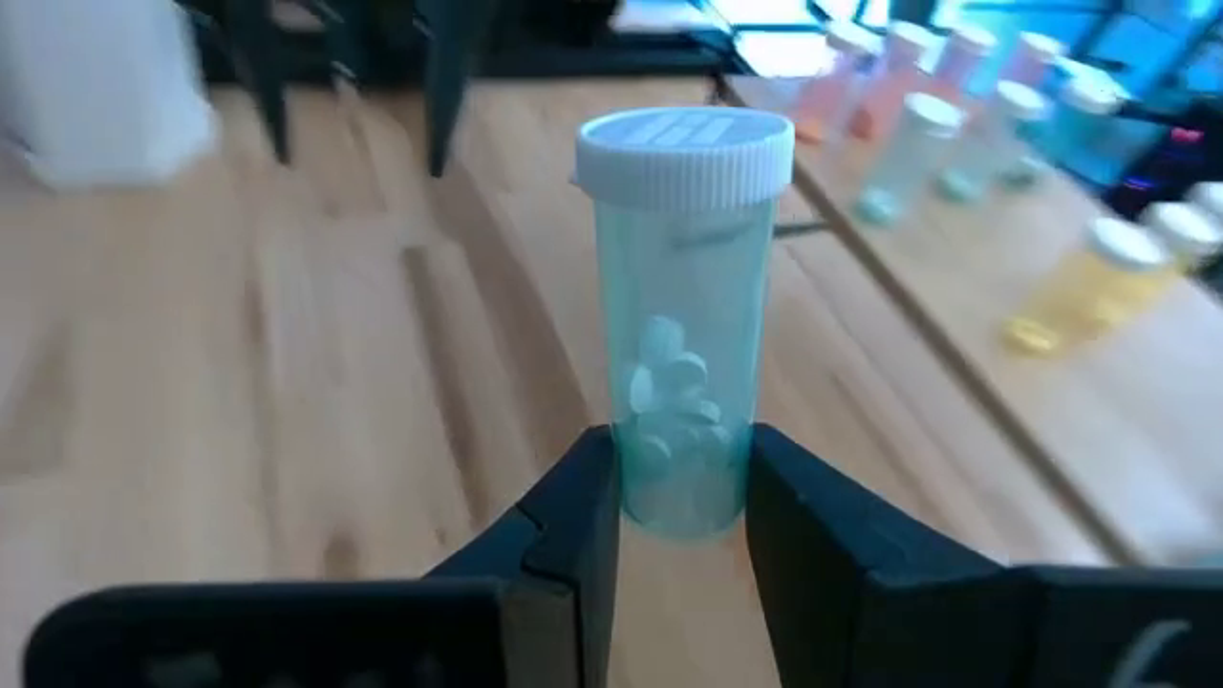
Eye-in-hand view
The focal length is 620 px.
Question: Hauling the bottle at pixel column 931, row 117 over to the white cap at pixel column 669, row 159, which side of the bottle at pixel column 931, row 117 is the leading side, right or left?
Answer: left

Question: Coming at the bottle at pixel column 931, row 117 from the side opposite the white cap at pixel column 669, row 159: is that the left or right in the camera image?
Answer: right

